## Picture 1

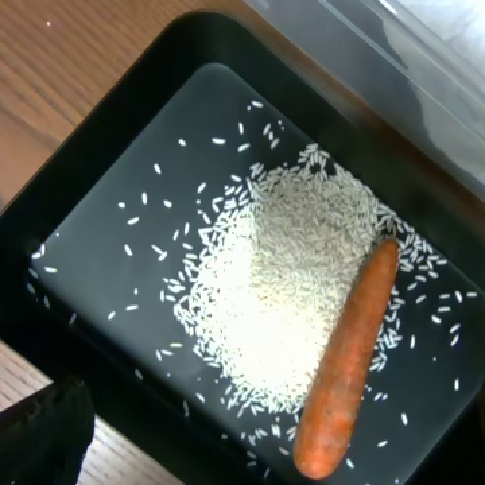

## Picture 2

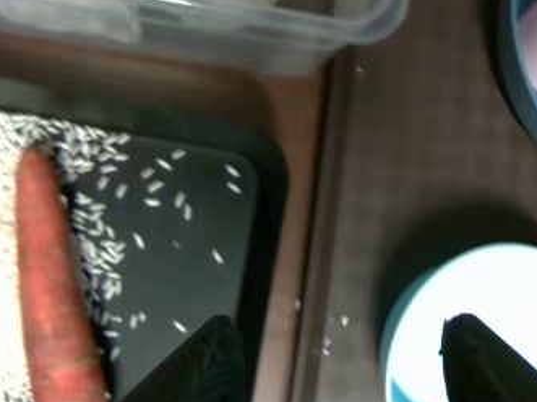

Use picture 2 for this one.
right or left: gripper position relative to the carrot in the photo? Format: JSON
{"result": "right"}
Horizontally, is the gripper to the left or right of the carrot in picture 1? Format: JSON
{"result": "left"}
